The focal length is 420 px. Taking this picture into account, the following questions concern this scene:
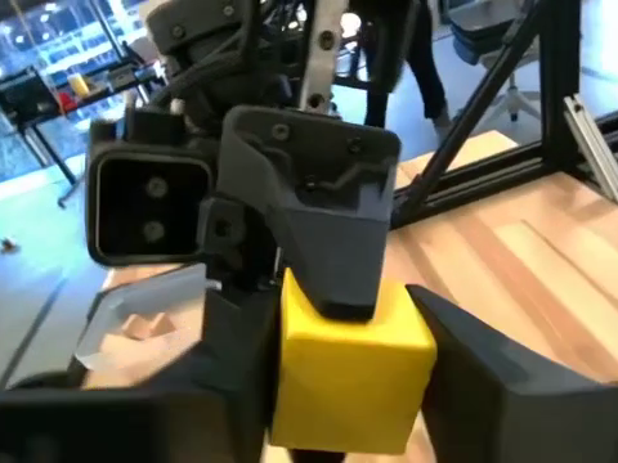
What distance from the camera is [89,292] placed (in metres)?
2.488

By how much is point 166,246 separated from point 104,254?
24mm

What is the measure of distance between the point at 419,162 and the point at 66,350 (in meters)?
2.106

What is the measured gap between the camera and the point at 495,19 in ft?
6.992

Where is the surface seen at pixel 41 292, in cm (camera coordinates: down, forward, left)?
(40.2, 267.2, 175.9)

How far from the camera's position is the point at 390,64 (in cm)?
15.6

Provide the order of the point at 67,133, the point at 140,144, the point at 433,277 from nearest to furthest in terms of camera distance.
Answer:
1. the point at 140,144
2. the point at 433,277
3. the point at 67,133

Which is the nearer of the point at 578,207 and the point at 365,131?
the point at 365,131

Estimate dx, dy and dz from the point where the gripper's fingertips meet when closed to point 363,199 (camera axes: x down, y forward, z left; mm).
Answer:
(-29, 5, -8)

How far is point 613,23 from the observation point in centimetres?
286.4

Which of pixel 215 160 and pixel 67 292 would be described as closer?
pixel 215 160

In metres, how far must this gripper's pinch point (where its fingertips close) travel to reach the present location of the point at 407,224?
0.520

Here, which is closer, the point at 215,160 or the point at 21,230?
the point at 215,160

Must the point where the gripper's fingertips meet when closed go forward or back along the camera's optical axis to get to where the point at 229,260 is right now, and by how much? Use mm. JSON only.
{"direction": "forward", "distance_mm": 58}

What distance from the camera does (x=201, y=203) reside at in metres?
0.166

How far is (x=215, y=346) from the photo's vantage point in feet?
0.235

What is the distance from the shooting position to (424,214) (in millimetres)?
608

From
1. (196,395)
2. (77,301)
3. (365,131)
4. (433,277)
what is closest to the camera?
(196,395)

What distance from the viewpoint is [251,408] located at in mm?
71

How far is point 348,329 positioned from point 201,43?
7.05 inches

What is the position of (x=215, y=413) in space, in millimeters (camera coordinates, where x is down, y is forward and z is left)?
(24, 53, 12)

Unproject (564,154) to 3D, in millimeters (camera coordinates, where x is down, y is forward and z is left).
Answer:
(-107, 590, -356)

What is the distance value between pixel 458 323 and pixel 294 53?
120 millimetres

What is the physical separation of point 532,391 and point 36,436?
0.192ft

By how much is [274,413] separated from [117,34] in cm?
477.2

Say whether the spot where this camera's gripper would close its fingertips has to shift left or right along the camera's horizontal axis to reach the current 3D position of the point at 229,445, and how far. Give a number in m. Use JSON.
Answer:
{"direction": "left", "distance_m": 0.018}

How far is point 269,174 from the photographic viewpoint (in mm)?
124
